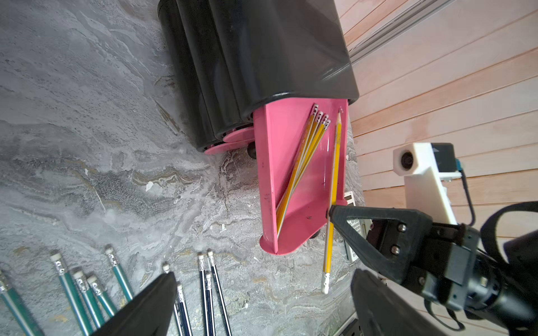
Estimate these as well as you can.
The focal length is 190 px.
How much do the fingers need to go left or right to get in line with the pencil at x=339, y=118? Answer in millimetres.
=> Right 110 millimetres.
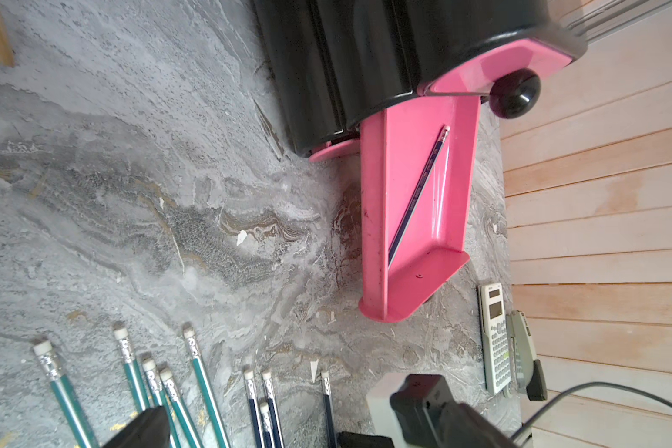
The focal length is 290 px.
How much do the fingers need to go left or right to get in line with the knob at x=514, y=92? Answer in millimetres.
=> Right 144 millimetres.
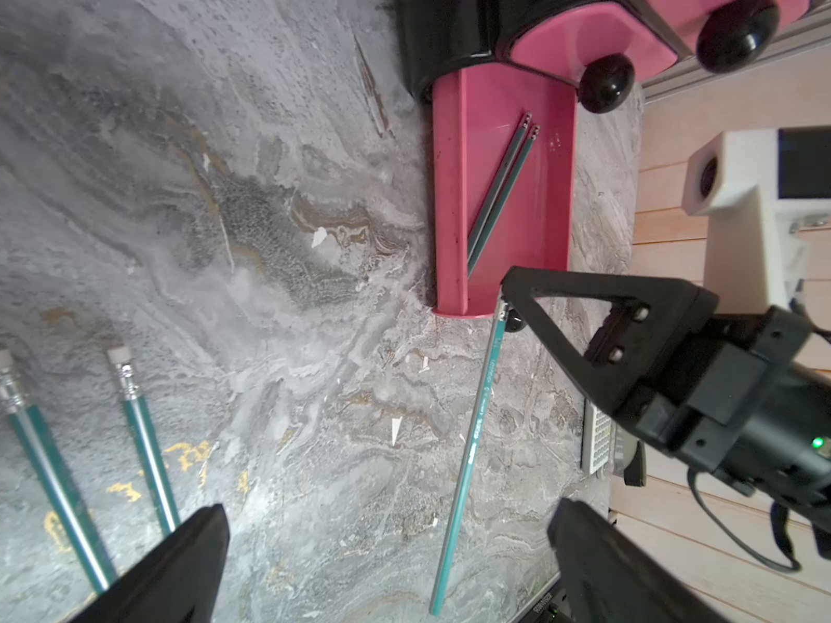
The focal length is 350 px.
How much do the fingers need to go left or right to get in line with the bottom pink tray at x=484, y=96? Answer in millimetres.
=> Right 70 millimetres.
